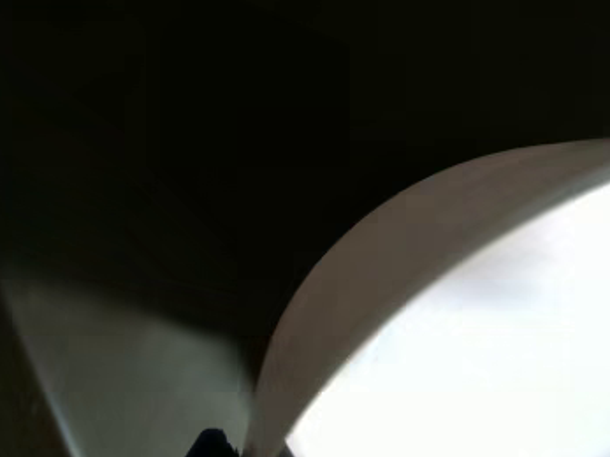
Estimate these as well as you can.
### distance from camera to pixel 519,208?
About 4.2 in from the camera.

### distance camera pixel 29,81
About 3.7 in.

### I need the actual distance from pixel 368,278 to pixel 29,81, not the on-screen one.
My estimate is 2.6 in.

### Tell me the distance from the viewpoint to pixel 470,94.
It's roughly 4.1 in from the lens.

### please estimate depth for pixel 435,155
Roughly 4.2 in from the viewpoint.

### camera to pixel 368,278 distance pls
4.0 in or so.

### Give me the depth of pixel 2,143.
3.7 in from the camera.

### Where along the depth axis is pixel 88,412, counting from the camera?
Pixel 88,412 sits about 4.5 in away.

